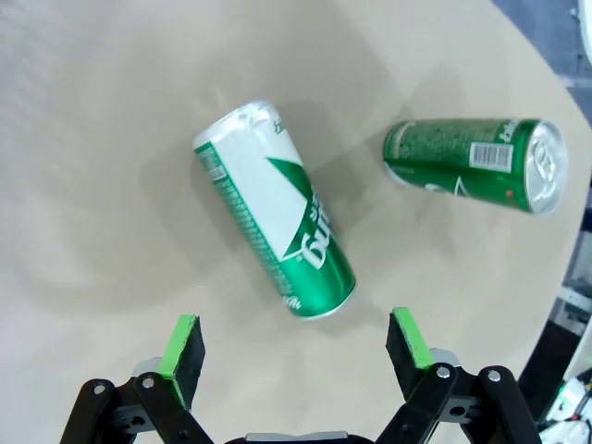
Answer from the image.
How about the can at column 250, row 157, does it exceed 4.1 inches across? (Y/N) N
